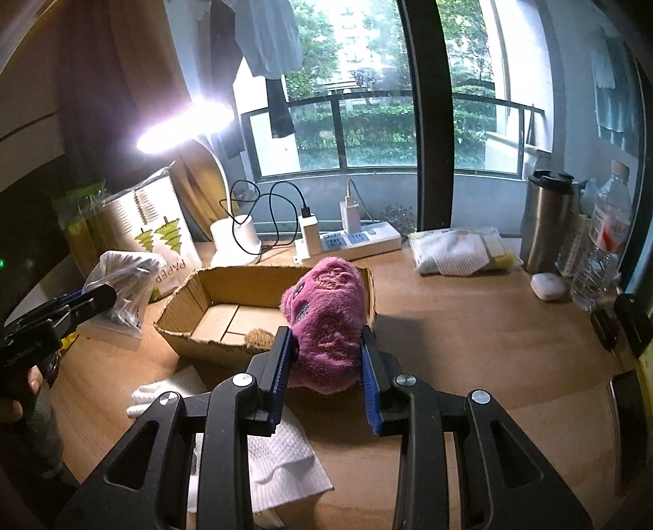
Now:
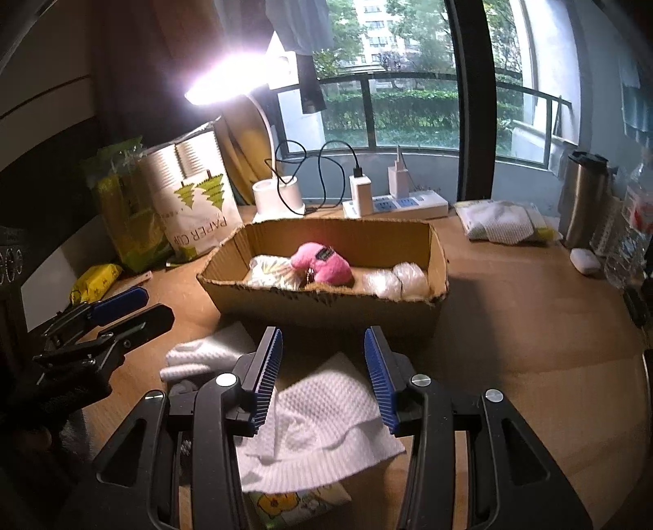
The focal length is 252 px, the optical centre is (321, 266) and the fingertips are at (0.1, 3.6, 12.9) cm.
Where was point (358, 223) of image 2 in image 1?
[298, 270]
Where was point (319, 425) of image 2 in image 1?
[255, 462]
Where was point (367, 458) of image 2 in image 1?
[292, 493]
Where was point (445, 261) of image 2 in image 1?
[373, 310]
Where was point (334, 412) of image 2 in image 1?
[265, 452]
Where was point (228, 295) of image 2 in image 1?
[180, 343]
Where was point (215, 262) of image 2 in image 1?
[170, 309]
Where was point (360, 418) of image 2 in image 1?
[286, 459]
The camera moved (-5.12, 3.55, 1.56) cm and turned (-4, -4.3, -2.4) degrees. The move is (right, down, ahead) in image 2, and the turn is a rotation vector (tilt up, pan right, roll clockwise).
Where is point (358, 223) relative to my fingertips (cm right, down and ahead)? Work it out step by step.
Match in image 1: (298, 270)
Lens distortion: small
Without the rotation = (298, 270) rotated by (4, 4.3, 2.4) degrees = (317, 252)
Shift in x = 317 - 358 = -41 px
Pixels from centre = 317 - 321 = -4 px
Depth = (focal length · move right - pixels from centre · move ahead) / shift = (252 · (-5.12) - (-4) · 1.56) / (-41) = (-1290.24 - (-6.24)) / (-41) = -1284 / (-41) = 31.3 cm
Right of the camera = (x - centre x) · depth / focal length = (358 - 321) · 31.3 / 252 = 4.6 cm
Down from the camera = (y - centre y) · depth / focal length = (223 - 266) · 31.3 / 252 = -5.3 cm
From the fingertips = (right, down, depth) - fingertips = (4.6, -5.3, 31.3) - (0.1, 3.6, 12.9) = (4.5, -8.9, 18.4) cm
If I closed now, would that point be between the fingertips? no
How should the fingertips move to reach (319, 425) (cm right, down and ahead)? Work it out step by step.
Match in image 1: (255, 462)
Lens distortion: too large to triangulate
Estimated depth ≈ 17.0 cm
Right of the camera ≈ -0.2 cm
Down from the camera ≈ 12.6 cm
From the fingertips = (right, down, depth) - fingertips = (-0.2, 12.6, 17.0) - (0.1, 3.6, 12.9) = (-0.3, 9.0, 4.1) cm
If I closed now, would that point be between the fingertips? no
